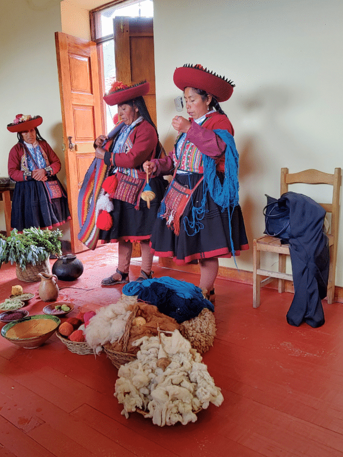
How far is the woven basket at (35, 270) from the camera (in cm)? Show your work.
Edge pixels: (16, 274), (50, 268)
True size ~ 30.7 cm
Size in the image = sqrt((50 - 16)**2 + (274 - 268)**2) = 35 px
Focal length ~ 410 px
Distance from the camera = focal length * true size / size in the image = 410 * 30.7 / 35 = 359.6 cm
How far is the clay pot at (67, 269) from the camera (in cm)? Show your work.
Edge pixels: (52, 267), (83, 267)
True size ~ 28.2 cm
Size in the image = 83 - 52 = 31 px
Distance from the camera = focal length * true size / size in the image = 410 * 28.2 / 31 = 373.0 cm
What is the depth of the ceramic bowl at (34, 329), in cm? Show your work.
Edge pixels: (1, 334), (60, 322)
True size ~ 35.6 cm
Size in the image = sqrt((60 - 1)**2 + (334 - 322)**2) = 60 px
Distance from the camera = focal length * true size / size in the image = 410 * 35.6 / 60 = 243.3 cm
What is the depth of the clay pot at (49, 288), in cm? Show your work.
Edge pixels: (44, 272), (44, 301)
True size ~ 22.7 cm
Size in the image = 301 - 272 = 29 px
Distance from the camera = focal length * true size / size in the image = 410 * 22.7 / 29 = 320.9 cm
